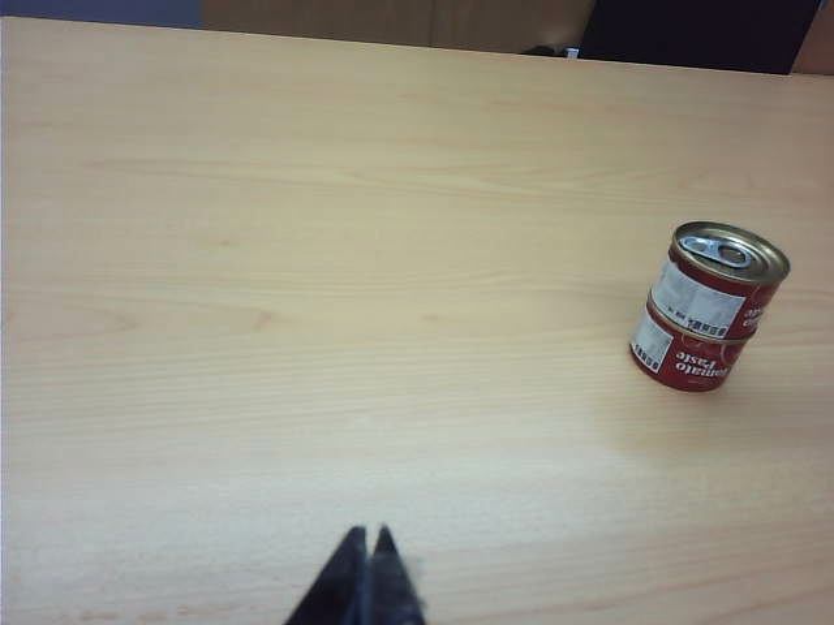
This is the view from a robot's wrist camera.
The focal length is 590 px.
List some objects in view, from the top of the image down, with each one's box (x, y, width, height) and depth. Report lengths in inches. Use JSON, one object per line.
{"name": "red tomato paste can", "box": [650, 221, 140, 119], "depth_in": 11.1}
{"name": "red tomato paste can", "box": [631, 297, 116, 95], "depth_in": 12.0}

